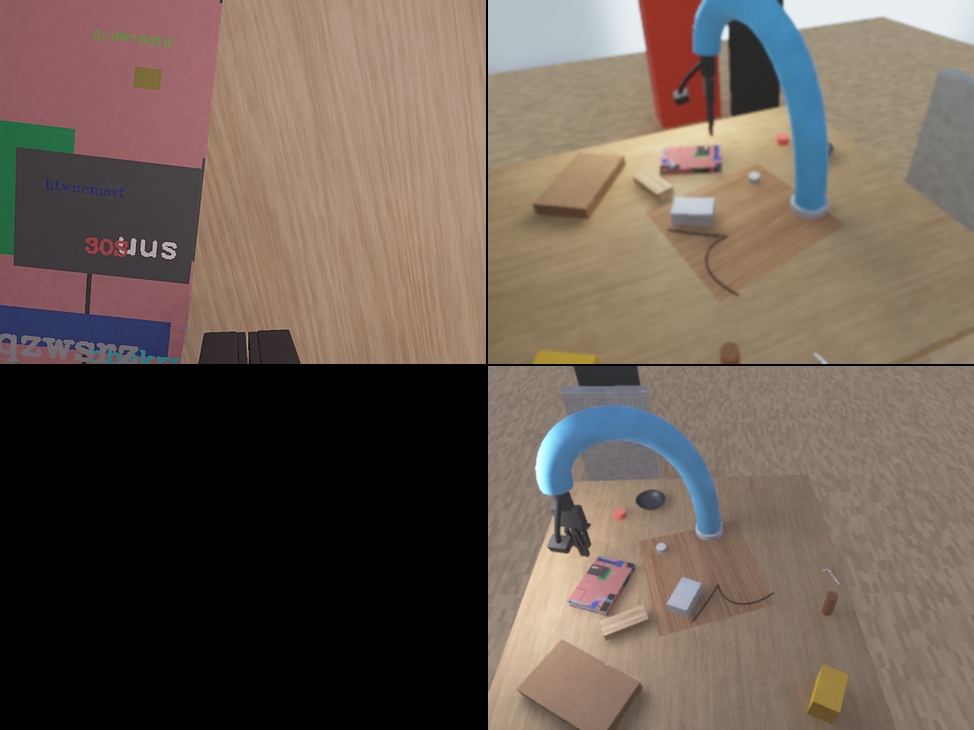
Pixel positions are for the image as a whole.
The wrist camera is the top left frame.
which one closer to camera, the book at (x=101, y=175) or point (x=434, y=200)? The book at (x=101, y=175).
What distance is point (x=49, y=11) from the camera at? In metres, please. 0.133 m.
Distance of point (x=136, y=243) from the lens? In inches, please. 5.8 in.
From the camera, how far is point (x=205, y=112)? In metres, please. 0.140 m.
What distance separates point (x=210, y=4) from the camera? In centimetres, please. 13.4 cm.
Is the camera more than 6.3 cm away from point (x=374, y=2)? Yes.
